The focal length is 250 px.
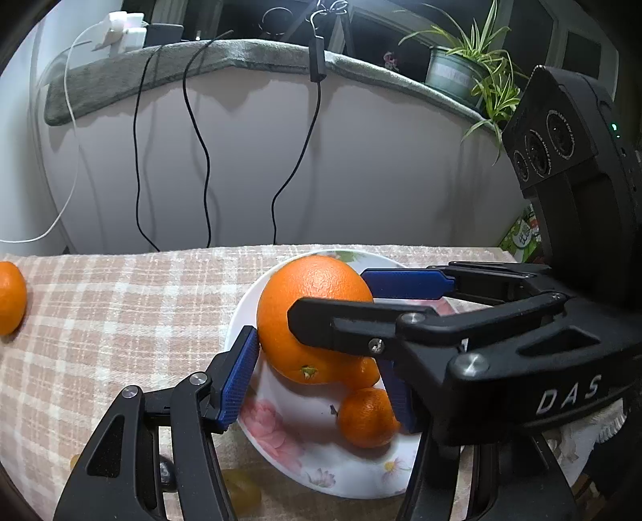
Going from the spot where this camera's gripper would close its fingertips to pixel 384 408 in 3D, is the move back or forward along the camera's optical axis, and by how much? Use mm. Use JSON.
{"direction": "back", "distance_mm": 20}

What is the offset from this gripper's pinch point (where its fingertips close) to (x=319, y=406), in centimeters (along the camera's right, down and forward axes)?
(0.2, 5.2, 0.5)

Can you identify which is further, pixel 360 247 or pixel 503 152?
pixel 503 152

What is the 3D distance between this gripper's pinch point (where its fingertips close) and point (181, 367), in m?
0.095

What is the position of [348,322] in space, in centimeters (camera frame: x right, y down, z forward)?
(1.1, 1.8, 7.9)

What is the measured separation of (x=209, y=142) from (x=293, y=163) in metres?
0.132

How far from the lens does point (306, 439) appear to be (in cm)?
10.9

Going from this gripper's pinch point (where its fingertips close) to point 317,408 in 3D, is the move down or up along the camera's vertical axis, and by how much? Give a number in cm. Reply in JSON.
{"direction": "down", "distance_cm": 5.3}

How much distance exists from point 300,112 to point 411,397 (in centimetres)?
34.5

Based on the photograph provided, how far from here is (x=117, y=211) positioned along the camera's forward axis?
310mm

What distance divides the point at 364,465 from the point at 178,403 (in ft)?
0.337

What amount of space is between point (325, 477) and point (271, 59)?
15.27 inches

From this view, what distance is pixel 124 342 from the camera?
0.133 m

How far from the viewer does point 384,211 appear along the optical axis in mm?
466

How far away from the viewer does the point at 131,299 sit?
15.6cm

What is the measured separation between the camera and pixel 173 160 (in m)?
0.292

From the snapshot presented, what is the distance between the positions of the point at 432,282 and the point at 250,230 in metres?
0.355

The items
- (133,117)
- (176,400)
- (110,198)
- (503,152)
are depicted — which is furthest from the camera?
(503,152)

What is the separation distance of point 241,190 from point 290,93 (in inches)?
6.61

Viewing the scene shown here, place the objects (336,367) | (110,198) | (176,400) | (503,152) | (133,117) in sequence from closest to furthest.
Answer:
(176,400), (336,367), (133,117), (110,198), (503,152)

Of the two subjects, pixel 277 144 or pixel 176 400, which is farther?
pixel 277 144

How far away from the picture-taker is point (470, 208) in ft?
1.699

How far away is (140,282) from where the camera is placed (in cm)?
17.0

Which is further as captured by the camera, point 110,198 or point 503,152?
point 503,152

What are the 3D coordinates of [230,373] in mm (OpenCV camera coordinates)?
(-31, 39, 81)

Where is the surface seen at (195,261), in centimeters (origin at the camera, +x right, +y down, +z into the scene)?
(-10.8, -0.5, 20.1)

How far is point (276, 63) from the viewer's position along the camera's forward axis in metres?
0.228
